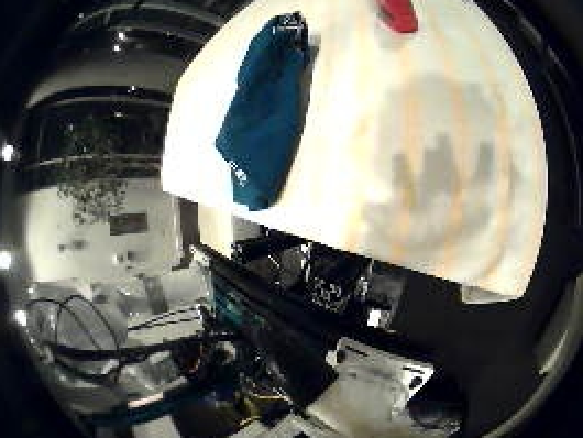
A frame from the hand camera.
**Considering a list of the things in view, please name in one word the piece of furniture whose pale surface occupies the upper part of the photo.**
Table

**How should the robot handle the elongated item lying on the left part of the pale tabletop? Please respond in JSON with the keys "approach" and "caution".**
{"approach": "Descend from above and pinch the item gently near its middle before lifting.", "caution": "Lift slowly, as the item may be soft and could fold or slip."}

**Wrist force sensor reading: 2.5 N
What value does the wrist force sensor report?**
2.5 N

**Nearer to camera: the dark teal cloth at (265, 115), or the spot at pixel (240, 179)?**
the dark teal cloth at (265, 115)

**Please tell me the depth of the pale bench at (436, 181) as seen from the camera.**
14.9 cm

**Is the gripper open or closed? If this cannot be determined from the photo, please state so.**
It cannot be clearly determined.

